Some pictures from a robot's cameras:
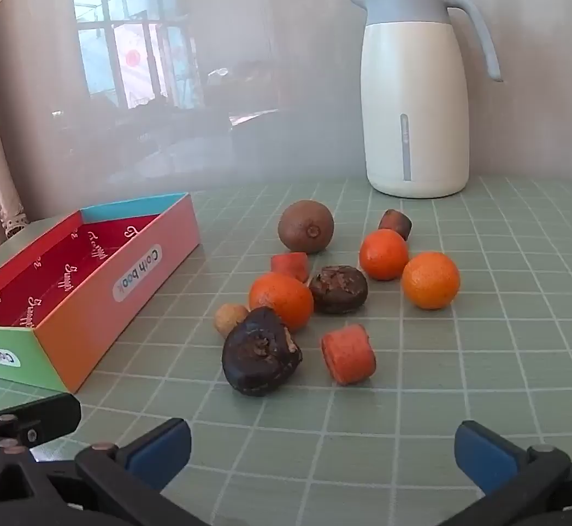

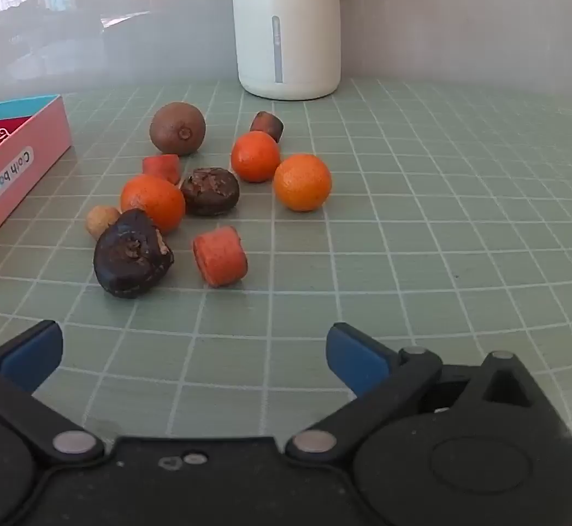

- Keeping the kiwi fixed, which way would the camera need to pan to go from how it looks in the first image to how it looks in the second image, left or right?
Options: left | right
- right
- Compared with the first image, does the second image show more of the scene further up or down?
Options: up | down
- down
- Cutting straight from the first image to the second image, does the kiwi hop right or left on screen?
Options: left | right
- left
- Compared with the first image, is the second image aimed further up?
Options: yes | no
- no
